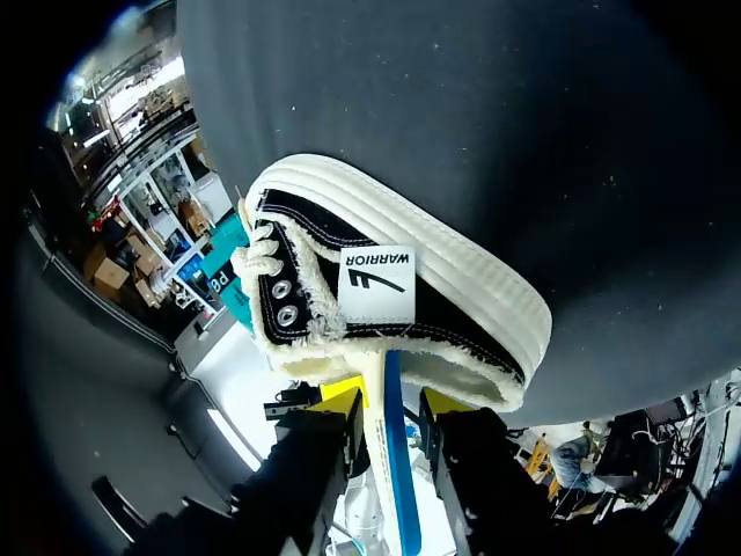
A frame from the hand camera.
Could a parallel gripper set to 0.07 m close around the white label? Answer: yes
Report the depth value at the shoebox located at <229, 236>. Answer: 0.483 m
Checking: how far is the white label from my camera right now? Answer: 0.102 m
